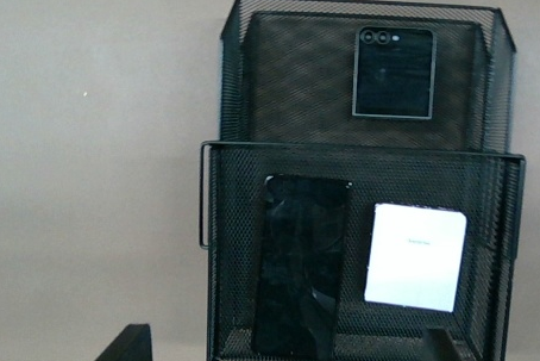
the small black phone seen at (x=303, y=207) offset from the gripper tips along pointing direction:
22 centimeters.
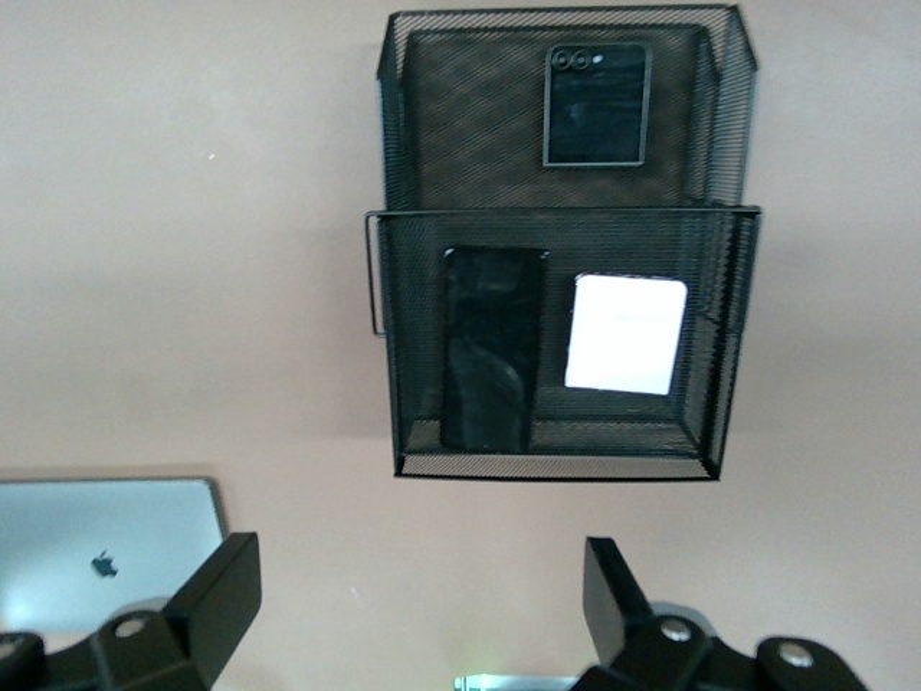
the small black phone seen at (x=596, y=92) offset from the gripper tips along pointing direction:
26 centimeters.
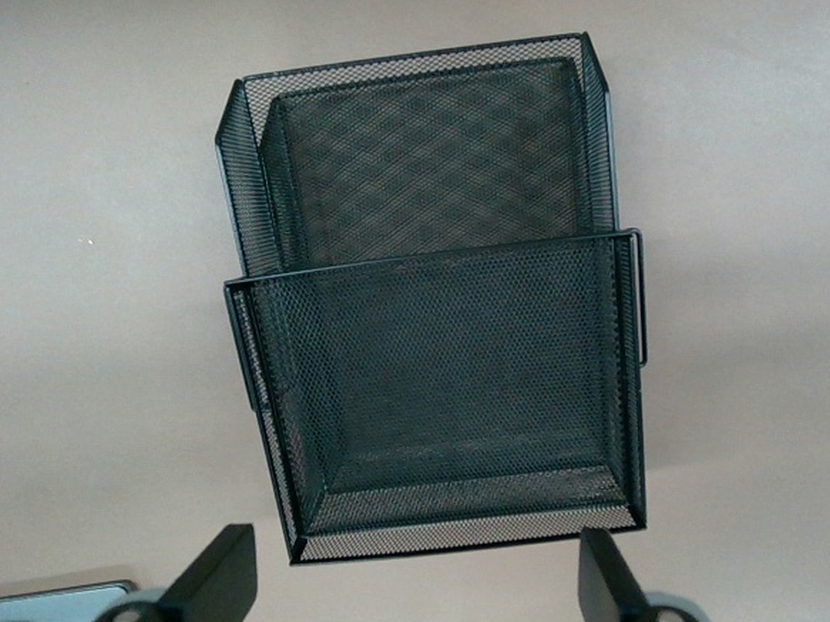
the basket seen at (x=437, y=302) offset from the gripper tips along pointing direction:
33 centimeters.
